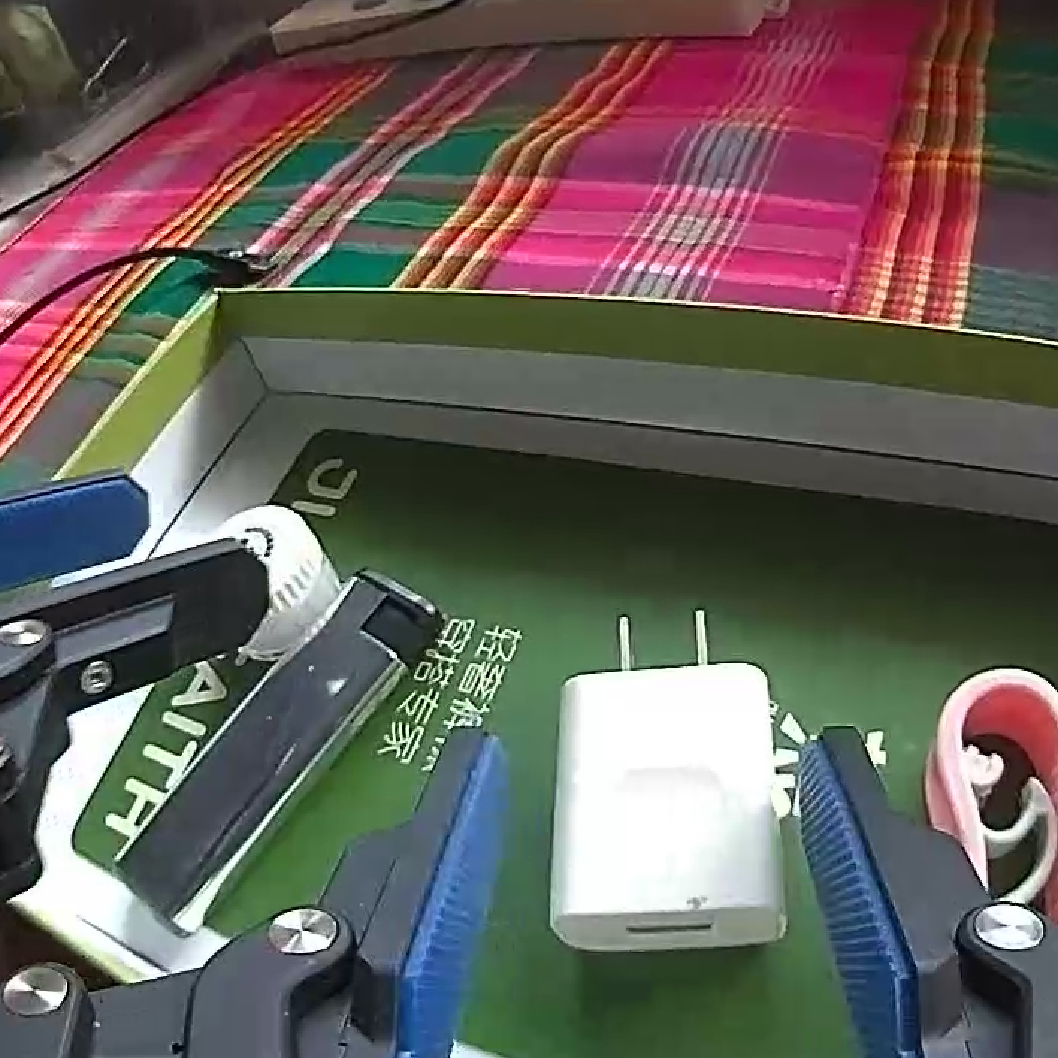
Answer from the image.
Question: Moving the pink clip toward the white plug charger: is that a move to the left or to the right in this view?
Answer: left

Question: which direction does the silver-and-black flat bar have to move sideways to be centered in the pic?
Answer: right

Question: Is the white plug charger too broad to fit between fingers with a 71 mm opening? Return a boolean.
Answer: false

